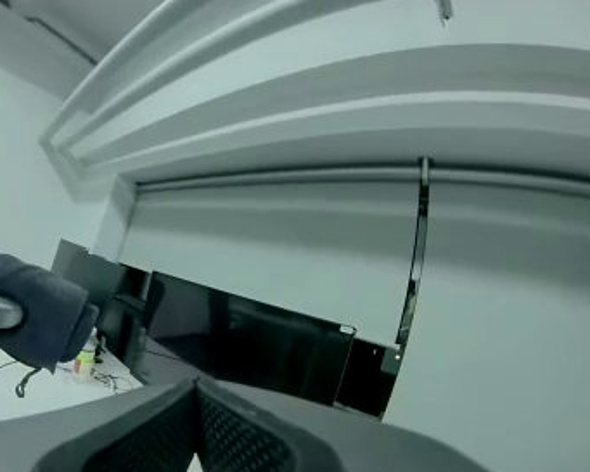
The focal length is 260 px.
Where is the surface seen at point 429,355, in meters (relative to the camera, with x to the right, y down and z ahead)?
(0.420, 0.341, 0.759)

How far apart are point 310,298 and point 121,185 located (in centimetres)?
148.1

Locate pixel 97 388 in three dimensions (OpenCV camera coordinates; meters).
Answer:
(-0.612, 0.518, 0.613)

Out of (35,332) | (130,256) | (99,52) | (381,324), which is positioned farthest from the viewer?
(99,52)

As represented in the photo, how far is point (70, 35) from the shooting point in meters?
1.561

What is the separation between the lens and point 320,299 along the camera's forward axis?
944 millimetres

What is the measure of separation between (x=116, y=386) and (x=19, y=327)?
795mm

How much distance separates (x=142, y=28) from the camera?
676 millimetres

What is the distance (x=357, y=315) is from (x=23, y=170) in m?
2.553

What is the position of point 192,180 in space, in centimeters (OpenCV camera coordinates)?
(-55.6, -32.0, 137.5)

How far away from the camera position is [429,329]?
785 millimetres

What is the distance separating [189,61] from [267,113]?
0.382 metres

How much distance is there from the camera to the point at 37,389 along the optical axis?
0.426 meters

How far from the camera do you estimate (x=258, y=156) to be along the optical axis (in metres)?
1.092

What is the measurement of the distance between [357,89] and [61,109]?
165.6cm

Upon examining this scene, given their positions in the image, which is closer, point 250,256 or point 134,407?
point 134,407

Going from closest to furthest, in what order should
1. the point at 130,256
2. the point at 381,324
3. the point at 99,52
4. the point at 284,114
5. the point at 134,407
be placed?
the point at 134,407, the point at 381,324, the point at 284,114, the point at 130,256, the point at 99,52

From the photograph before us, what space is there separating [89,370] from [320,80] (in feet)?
4.219

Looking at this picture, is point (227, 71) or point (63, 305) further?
point (227, 71)

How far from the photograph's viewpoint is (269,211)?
114.7 cm

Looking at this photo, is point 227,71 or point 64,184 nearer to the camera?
point 227,71

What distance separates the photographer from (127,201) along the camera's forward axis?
1567 mm

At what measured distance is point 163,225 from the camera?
1.425m
